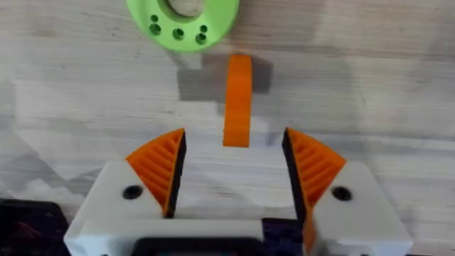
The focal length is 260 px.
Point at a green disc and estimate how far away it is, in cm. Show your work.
Position in the image: (185, 34)
Edge pixels: (138, 25), (231, 25)
Size in pixels = 231 - 138 = 93 px
Physical size ≈ 7.7 cm
Distance from the camera = focal length × physical size / size in pixels = 260 × 7.7 / 93 = 21.5 cm
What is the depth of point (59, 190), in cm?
36.3
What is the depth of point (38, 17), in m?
0.233
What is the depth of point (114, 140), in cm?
30.8
